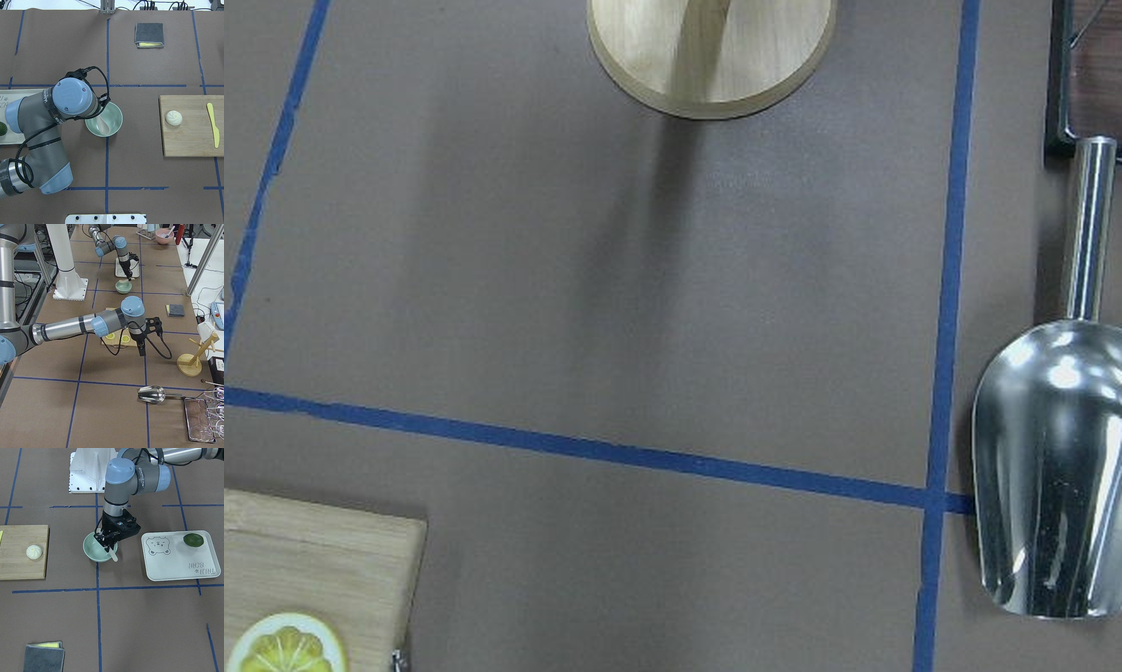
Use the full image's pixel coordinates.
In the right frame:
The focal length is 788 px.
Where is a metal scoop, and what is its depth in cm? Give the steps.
Pixel: (1067, 471)
Endpoints: (1075, 155), (1075, 619)
Apparent size = 619 - 155 = 464 px
Actual size ≈ 23.1 cm
Depth = focal length × actual size / apparent size = 788 × 23.1 / 464 = 39.2 cm
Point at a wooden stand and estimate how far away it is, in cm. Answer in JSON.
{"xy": [712, 4], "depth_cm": 46.3}
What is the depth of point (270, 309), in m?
0.450
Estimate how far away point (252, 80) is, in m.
0.486
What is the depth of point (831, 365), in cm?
43.0
